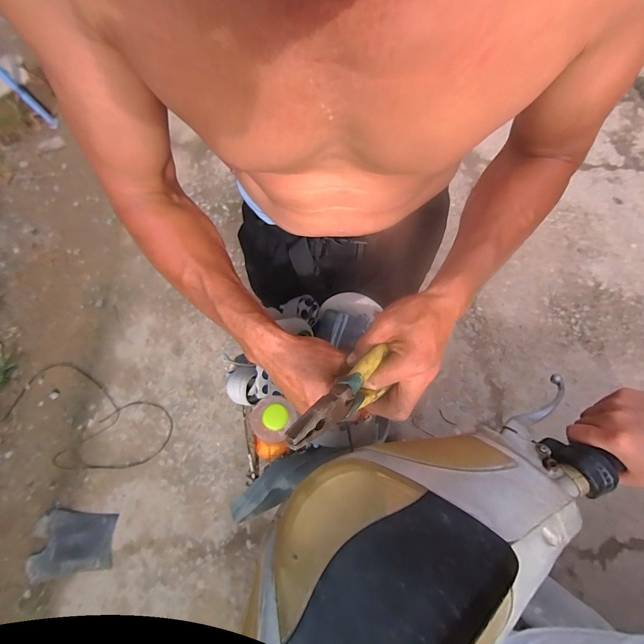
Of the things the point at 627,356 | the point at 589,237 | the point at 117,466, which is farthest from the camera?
the point at 589,237

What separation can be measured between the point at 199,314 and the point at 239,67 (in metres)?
1.342

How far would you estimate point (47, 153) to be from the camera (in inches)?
68.75

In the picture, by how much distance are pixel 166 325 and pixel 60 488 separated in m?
0.726

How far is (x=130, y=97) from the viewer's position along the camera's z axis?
24.4cm

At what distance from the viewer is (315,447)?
0.517m

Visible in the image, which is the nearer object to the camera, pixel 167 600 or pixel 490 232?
pixel 490 232

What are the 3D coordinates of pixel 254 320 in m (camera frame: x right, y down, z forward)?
(-0.071, -0.002, 0.331)

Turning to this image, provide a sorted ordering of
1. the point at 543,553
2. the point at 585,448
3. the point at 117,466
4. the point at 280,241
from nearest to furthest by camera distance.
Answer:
the point at 543,553
the point at 585,448
the point at 280,241
the point at 117,466

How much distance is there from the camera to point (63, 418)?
51.19 inches

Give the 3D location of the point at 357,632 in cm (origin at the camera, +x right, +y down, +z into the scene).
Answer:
(2.5, 22.1, 22.5)

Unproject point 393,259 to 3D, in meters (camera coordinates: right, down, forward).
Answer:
(0.107, -0.093, 0.474)

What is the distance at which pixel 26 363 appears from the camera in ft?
4.466

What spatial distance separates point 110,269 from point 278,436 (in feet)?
4.703

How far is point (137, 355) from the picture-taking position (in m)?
1.379

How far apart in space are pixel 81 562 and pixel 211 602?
48.3cm

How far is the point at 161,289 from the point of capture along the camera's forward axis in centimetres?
148.4

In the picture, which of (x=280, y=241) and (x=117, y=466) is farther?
(x=117, y=466)

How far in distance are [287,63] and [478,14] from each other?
0.352 ft

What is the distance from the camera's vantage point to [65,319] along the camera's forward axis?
1444mm

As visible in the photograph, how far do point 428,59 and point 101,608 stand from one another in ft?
5.501

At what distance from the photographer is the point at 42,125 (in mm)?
1778

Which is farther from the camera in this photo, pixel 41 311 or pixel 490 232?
pixel 41 311
